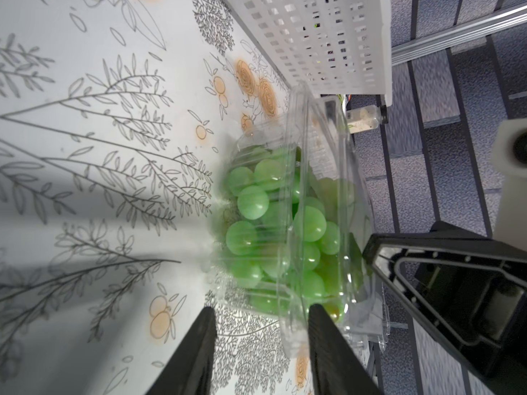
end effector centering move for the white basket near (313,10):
Right 0.038 m, up 0.109 m
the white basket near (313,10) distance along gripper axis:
0.134 m
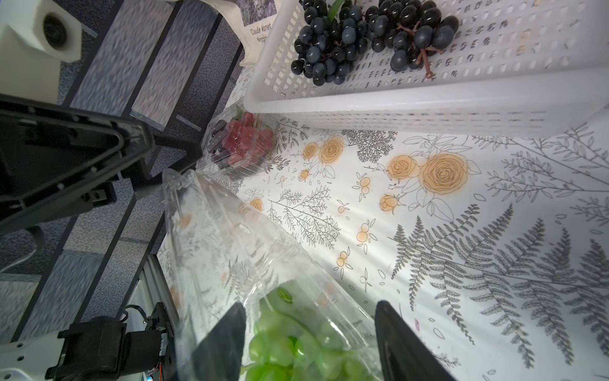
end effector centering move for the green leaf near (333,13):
Right 0.033 m, up 0.160 m
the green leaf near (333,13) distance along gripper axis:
0.296 m
